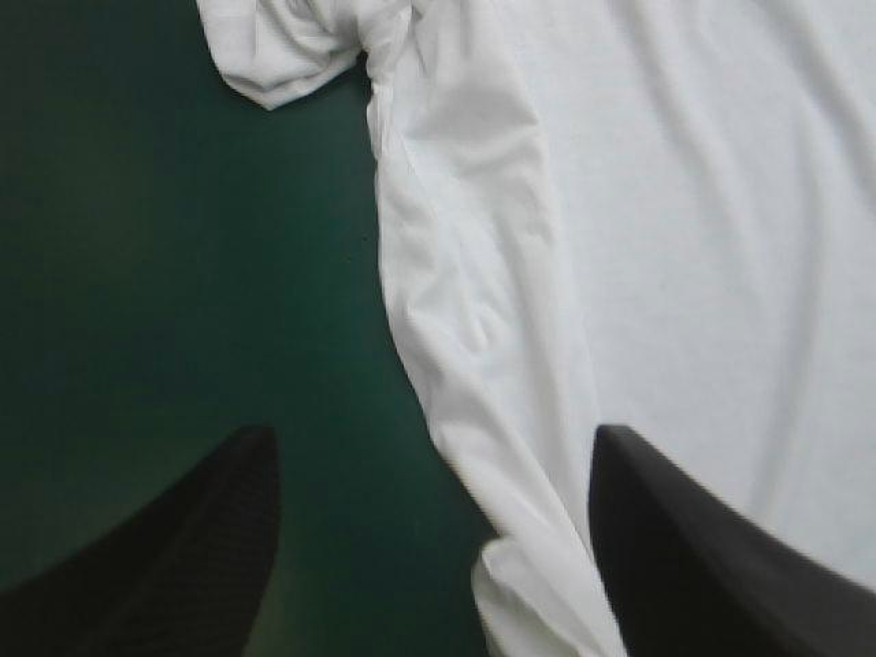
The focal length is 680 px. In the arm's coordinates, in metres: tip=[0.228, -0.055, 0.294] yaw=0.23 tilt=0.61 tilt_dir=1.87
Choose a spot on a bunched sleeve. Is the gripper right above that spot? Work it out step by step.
Bunched sleeve: pixel (286, 54)
Going straight down, the gripper lands at: (460, 465)
Error right in the picture ≈ -0.090 m
Error up in the picture ≈ 0.231 m
Picture right, in the arm's axes = (cos(yaw), sin(yaw)) = (cos(0.23), sin(0.23)) = (0.974, 0.228)
Picture up, in the arm's axes = (-sin(yaw), cos(yaw)) = (-0.228, 0.974)
Move = error right × picture right + error up × picture up = -0.090 × (0.974, 0.228) + 0.231 × (-0.228, 0.974) = (-0.140, 0.204) m
New position = tip + move = (0.228, -0.055) + (-0.140, 0.204) = (0.088, 0.149) m
Length of the move = √((-0.140)² + 0.204²) = 0.247 m
Lined up (within 0.02 m)? 0.247 ≥ 0.02, so no
